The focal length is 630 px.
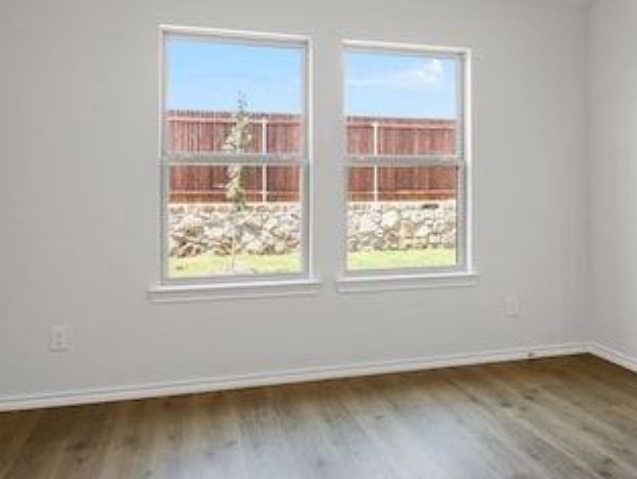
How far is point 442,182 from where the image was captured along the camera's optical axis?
430cm

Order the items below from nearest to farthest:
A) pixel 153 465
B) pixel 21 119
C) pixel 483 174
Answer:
pixel 153 465 < pixel 21 119 < pixel 483 174

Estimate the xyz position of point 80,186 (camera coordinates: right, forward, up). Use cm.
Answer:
(-130, 364, 29)

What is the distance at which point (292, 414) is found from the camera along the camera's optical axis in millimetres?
3362

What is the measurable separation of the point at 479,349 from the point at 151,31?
2886mm

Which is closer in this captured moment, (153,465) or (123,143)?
(153,465)

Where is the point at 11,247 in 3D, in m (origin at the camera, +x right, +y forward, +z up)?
(-1.63, 3.57, -0.04)

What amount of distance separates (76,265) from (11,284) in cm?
33

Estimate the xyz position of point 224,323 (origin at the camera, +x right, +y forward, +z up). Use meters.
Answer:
(-0.55, 3.87, -0.50)

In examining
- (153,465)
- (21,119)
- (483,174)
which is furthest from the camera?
(483,174)

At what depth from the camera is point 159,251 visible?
3.78 m

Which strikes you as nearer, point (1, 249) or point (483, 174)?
point (1, 249)

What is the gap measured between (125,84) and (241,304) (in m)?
1.43

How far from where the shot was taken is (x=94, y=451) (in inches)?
118

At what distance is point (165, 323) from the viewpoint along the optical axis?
3786mm

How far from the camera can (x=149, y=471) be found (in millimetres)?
2749

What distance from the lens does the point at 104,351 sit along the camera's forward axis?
12.2ft

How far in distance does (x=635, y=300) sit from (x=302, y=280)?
7.19 feet

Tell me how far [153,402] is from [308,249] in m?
1.27

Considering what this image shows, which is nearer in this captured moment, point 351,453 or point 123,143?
point 351,453

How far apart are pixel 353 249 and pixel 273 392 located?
1.04m

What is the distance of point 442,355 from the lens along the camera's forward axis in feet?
13.8

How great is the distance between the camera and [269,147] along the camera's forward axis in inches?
157
